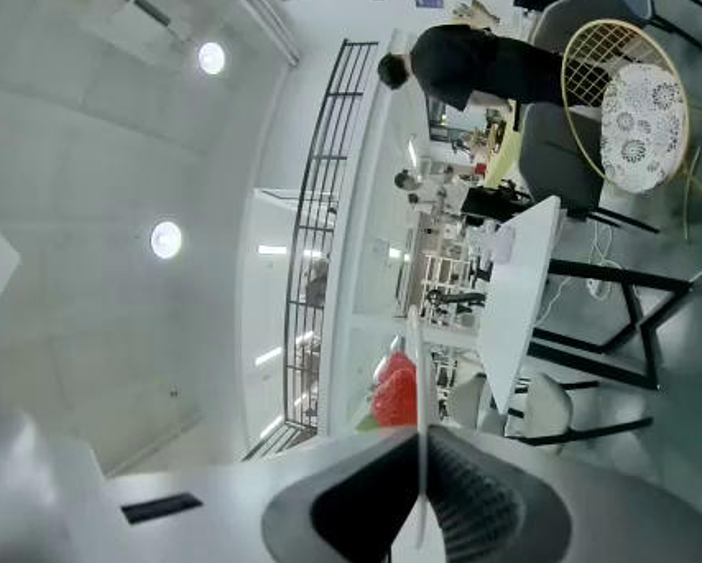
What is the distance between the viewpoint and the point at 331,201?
4.46 metres

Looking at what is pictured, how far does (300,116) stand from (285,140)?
0.56 metres

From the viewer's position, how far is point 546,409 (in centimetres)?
78.0

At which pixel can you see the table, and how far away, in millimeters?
(525, 295), 649 millimeters

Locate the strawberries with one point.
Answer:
(395, 390)

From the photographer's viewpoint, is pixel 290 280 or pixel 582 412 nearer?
pixel 582 412

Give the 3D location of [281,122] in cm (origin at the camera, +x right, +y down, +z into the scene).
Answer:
(-152.0, -317.2, 478.9)

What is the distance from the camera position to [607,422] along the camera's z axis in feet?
2.34

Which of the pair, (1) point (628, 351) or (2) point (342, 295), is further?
(2) point (342, 295)

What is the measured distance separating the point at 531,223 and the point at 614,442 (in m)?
1.20

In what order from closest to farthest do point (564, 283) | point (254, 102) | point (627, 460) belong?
point (627, 460) < point (564, 283) < point (254, 102)

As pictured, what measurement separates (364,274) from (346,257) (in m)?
0.48

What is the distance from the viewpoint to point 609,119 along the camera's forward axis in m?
0.48

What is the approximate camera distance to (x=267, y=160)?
493.0 cm

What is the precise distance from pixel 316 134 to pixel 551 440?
5.22m

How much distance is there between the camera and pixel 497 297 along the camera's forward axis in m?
1.00

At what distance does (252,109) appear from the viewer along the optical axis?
182.17 inches

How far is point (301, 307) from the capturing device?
469.0 centimetres

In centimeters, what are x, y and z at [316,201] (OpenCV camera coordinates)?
(-65.7, -144.5, 460.3)
